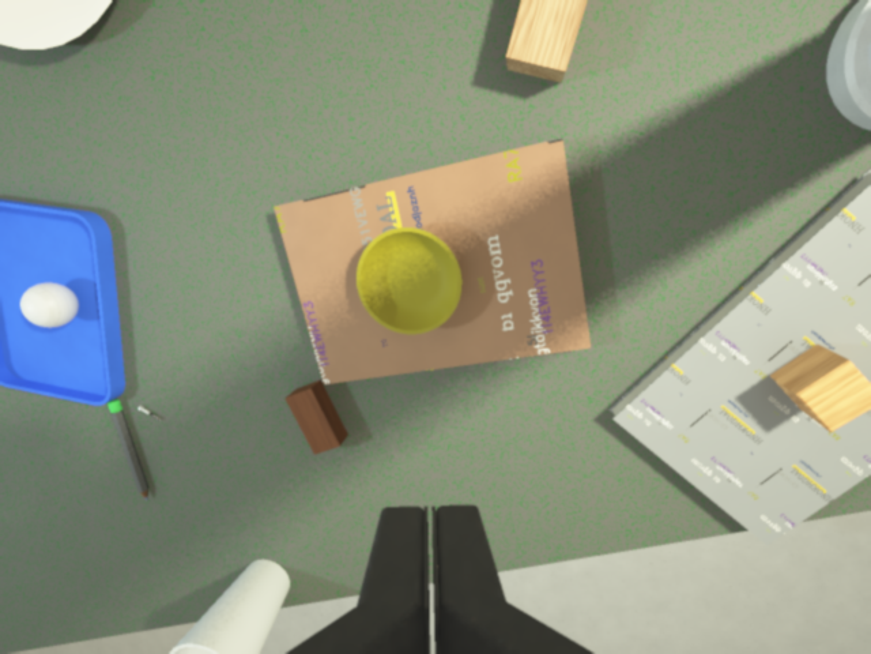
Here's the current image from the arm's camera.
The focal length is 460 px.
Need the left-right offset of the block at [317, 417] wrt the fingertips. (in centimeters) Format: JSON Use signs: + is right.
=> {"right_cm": -9.3}
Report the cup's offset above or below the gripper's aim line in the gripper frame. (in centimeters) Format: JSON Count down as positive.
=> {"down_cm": 30.0}
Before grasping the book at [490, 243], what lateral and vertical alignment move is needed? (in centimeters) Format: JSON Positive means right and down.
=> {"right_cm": 4.7, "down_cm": -2.7}
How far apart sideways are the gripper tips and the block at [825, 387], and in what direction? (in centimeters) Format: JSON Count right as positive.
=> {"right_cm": 24.8}
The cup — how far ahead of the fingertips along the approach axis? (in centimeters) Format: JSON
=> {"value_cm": 24.6}
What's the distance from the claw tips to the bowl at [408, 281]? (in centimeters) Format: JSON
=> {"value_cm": 26.9}
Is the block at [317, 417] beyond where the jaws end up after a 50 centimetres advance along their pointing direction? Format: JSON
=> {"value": false}
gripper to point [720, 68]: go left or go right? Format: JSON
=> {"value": "right"}
